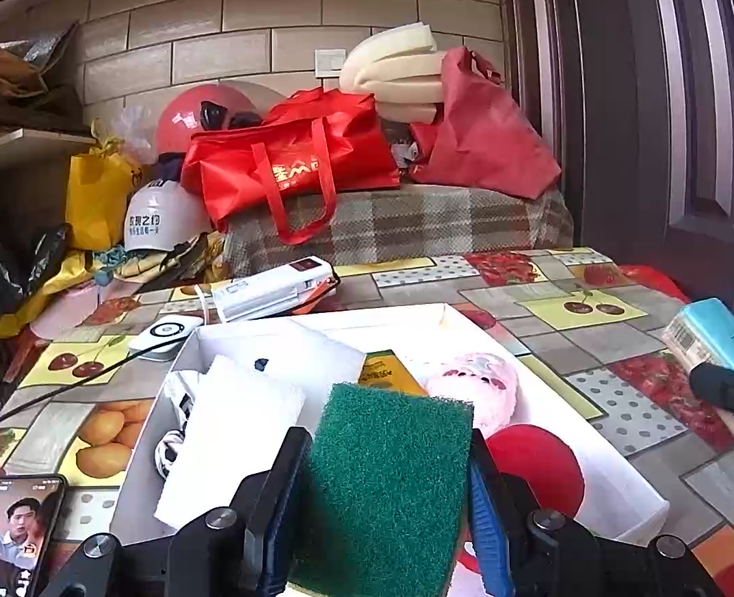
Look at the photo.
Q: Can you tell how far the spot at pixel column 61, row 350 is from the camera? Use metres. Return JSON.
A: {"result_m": 0.414}
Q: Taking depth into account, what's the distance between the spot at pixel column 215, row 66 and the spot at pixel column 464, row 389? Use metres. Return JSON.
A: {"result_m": 1.087}
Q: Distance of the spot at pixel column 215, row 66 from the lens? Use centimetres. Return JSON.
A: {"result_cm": 95.8}
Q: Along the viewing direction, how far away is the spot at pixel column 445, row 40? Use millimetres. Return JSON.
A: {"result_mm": 1045}
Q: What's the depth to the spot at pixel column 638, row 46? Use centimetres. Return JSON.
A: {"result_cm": 73.7}
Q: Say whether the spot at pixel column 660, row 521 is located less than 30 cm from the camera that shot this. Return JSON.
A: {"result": true}
